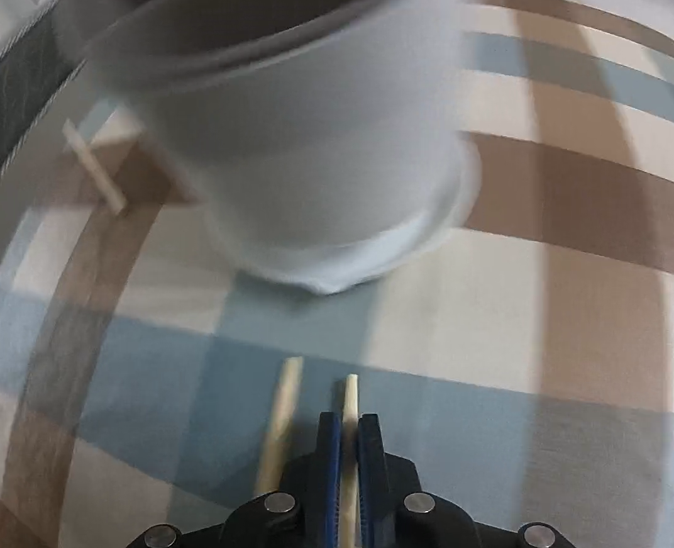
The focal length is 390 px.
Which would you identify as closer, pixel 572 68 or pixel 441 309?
pixel 441 309

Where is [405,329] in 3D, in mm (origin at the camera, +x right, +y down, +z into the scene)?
(25, 20, 142)

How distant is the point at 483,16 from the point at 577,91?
117mm

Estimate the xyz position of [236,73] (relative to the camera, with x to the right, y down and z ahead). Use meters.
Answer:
(-0.019, -0.039, 0.067)

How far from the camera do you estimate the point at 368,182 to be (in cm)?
10.4

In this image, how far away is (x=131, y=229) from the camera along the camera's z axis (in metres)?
0.197

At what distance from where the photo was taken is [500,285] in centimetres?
14.3

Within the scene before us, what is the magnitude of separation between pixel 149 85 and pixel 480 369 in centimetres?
13.3

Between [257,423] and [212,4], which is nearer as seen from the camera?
[212,4]

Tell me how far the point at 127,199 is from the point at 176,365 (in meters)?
0.120

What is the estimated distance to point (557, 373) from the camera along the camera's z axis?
0.123 m

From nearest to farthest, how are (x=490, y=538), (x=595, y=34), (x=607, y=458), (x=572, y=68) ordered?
(x=490, y=538) < (x=607, y=458) < (x=572, y=68) < (x=595, y=34)

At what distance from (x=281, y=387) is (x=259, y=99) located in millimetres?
101

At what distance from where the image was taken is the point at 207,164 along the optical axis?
0.312 ft

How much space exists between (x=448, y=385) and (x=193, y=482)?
0.105m

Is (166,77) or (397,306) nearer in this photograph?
(166,77)

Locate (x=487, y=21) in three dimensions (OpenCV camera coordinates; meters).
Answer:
(0.116, -0.208, 0.247)

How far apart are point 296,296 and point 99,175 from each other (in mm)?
185

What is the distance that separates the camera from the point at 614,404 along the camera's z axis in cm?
11.2

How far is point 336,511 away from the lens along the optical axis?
0.075 metres

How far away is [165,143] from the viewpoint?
93mm

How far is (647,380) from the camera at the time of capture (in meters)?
0.113

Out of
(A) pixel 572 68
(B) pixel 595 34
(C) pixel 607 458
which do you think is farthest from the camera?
(B) pixel 595 34
